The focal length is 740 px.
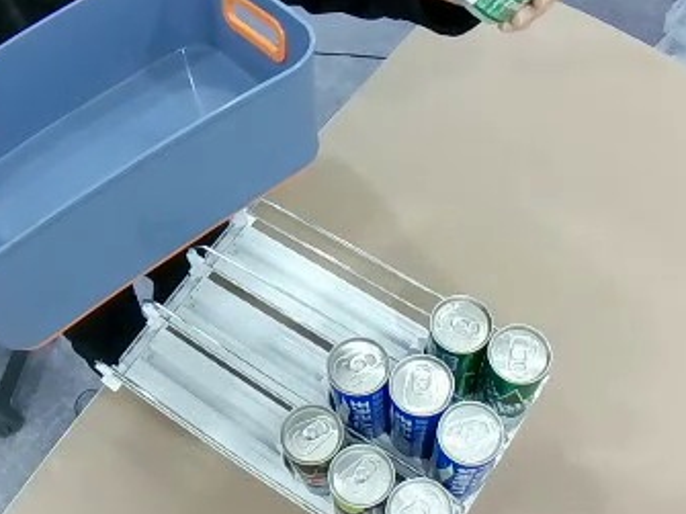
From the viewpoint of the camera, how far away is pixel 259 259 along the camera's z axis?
78.6 centimetres

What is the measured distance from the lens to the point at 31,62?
0.506 m

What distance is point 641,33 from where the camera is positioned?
217.2cm

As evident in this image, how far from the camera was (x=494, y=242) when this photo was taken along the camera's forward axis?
0.785 metres

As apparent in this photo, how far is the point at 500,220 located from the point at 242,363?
0.319 m

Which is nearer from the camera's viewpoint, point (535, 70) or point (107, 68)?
point (107, 68)

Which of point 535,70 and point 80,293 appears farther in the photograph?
point 535,70

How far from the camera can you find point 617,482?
2.140ft

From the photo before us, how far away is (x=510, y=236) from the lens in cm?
78.8

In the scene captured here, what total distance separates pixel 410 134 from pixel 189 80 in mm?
355

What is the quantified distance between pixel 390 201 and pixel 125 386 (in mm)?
348

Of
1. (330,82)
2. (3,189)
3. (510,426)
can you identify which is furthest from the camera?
(330,82)

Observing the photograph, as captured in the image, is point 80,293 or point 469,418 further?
point 469,418

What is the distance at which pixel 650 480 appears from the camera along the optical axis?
651 millimetres

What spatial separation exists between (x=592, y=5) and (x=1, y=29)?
2.106 m

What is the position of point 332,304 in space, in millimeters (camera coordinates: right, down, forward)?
(-10, 48, 756)

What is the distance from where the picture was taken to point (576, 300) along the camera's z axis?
747 millimetres

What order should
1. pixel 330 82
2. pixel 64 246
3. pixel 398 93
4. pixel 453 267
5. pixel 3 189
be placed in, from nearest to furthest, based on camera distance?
pixel 64 246
pixel 3 189
pixel 453 267
pixel 398 93
pixel 330 82

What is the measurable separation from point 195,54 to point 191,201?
0.612 feet

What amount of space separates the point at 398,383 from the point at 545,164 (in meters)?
0.389

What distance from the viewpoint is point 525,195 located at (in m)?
0.813

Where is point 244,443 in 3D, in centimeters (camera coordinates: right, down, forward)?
(-9.5, 17.9, 68.9)

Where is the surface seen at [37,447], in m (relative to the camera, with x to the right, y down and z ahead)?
(-0.735, 0.443, 1.620)
